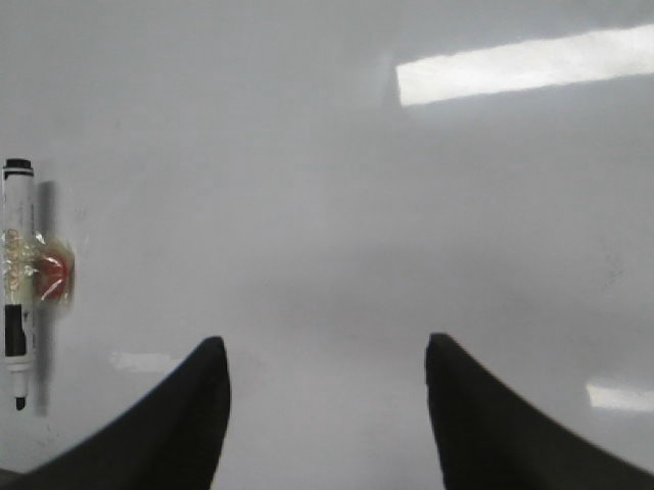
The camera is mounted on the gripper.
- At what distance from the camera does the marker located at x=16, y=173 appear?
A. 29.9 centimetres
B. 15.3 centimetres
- A. 29.9 centimetres
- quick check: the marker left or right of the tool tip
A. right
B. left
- B. left
